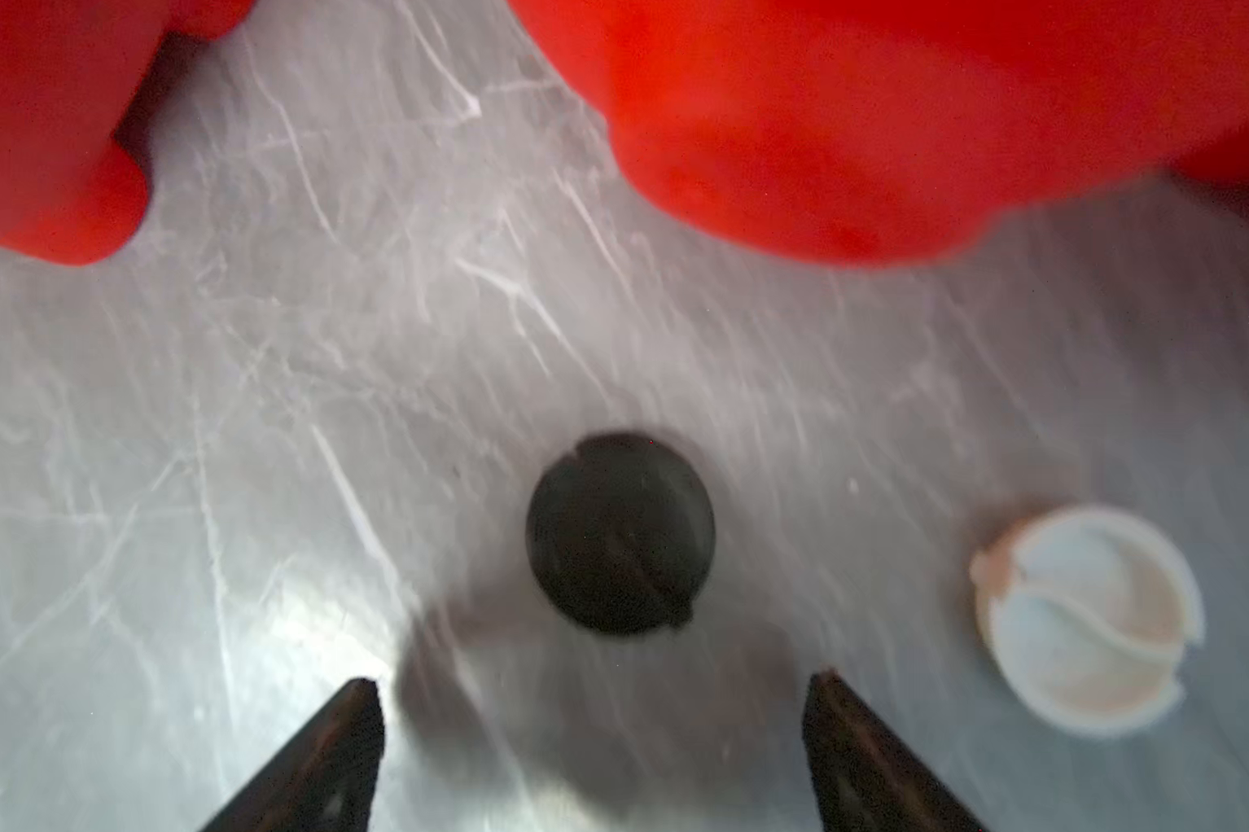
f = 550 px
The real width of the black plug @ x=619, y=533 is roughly 3cm.
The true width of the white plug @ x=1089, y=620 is 4cm.
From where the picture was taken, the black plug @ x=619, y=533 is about 10cm away.
